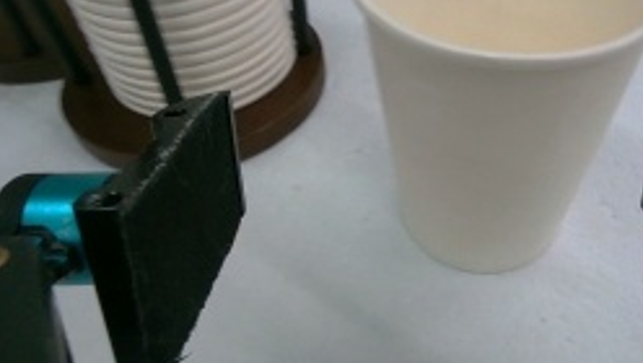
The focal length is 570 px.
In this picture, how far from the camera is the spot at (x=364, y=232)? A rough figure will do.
~0.19 meters.
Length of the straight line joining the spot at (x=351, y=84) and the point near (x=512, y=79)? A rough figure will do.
~0.13 meters.
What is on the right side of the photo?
It is a plain white paper cup.
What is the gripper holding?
The gripper doesn't appear to be holding anything.
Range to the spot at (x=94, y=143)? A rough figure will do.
~0.22 meters.
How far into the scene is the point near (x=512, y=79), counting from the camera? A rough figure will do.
~0.11 meters.
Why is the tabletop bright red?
It isn't red; it's whitish grey.
